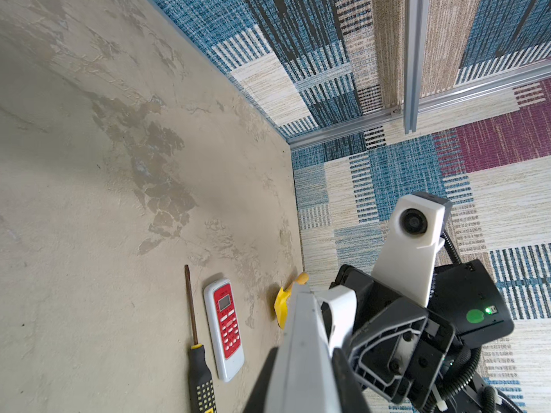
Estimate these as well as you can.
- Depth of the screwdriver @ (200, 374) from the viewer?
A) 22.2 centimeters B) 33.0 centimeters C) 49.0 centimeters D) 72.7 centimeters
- B) 33.0 centimeters
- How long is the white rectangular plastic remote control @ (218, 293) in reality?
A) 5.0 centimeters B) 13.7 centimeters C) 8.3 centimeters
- B) 13.7 centimeters
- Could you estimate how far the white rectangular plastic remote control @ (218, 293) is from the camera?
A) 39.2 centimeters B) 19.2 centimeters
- A) 39.2 centimeters
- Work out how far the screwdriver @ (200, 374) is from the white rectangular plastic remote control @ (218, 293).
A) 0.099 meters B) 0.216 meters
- A) 0.099 meters
